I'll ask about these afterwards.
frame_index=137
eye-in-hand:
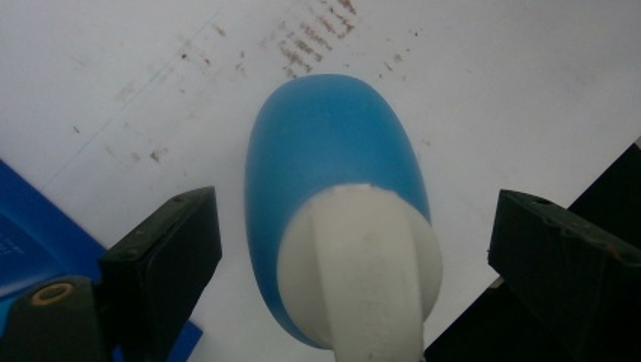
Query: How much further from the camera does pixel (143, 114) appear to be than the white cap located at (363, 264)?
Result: It's 181 millimeters deeper.
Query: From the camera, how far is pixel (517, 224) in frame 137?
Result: Close to 86 millimeters.
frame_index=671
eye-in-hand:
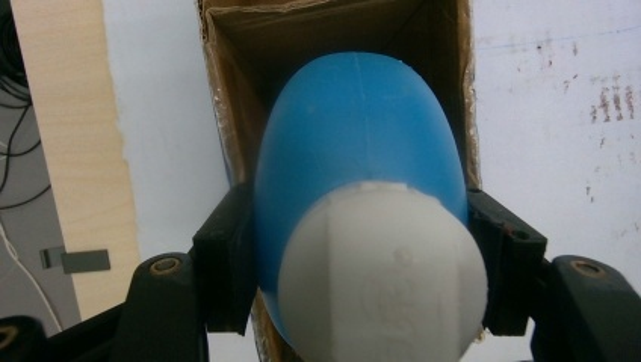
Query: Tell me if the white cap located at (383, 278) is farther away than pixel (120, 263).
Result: No
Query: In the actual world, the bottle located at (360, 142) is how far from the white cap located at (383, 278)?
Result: ~31 millimeters
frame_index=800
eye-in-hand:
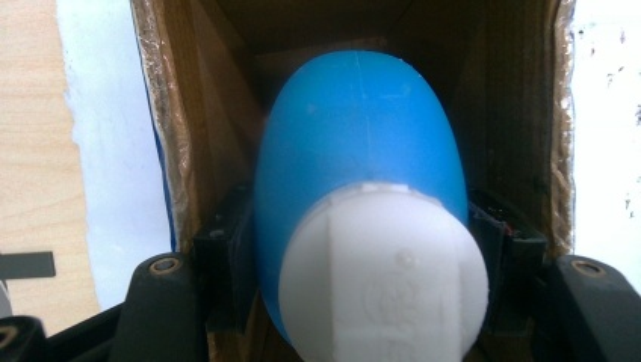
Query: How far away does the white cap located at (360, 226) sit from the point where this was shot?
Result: Maybe 58 millimeters.
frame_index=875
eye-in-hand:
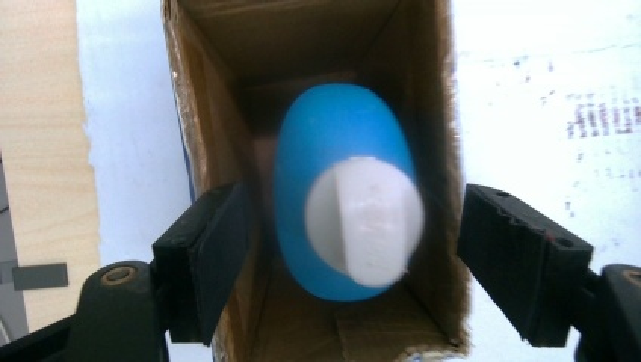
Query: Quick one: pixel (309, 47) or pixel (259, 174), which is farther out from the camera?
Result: It's pixel (259, 174).
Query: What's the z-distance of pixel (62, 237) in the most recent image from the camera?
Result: Close to 288 millimeters.
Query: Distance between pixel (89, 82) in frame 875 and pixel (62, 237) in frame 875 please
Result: Estimated: 138 millimeters.
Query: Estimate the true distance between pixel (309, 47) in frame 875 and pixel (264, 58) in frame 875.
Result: Roughly 28 millimeters.
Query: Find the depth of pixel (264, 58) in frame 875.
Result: Around 198 millimeters.
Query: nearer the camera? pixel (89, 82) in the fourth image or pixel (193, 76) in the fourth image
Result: Pixel (193, 76) in the fourth image is nearer the lens.
